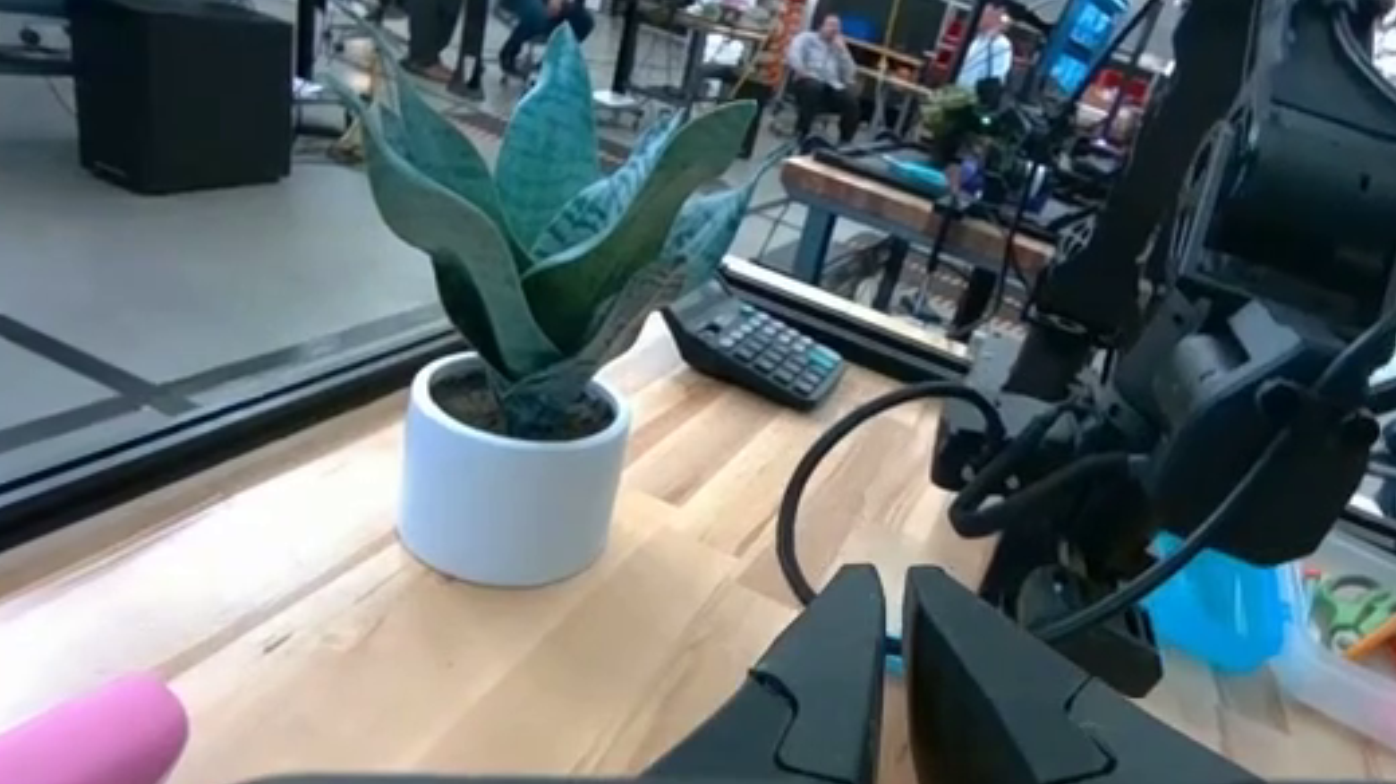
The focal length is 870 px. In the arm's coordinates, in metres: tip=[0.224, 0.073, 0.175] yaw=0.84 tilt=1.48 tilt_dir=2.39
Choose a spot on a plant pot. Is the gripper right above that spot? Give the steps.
Plant pot: pixel (508, 500)
Where the gripper would land: below the image
Gap right in the image ≈ -0.112 m
Gap up in the image ≈ 0.238 m
Image right, in the arm's axes = (cos(yaw), sin(yaw)) = (cos(0.84), sin(0.84)) = (0.667, 0.745)
Image up, in the arm's axes = (-sin(yaw), cos(yaw)) = (-0.745, 0.667)
Move = gap right × image right + gap up × image up = -0.112 × (0.667, 0.745) + 0.238 × (-0.745, 0.667) = (-0.252, 0.075) m
Goal = tip + move = (0.224, 0.073) + (-0.252, 0.075) = (-0.028, 0.148) m
Length of the move = √((-0.252)² + 0.075²) = 0.263 m
Lined up (within 0.02 m)? 0.263 ≥ 0.02, so no
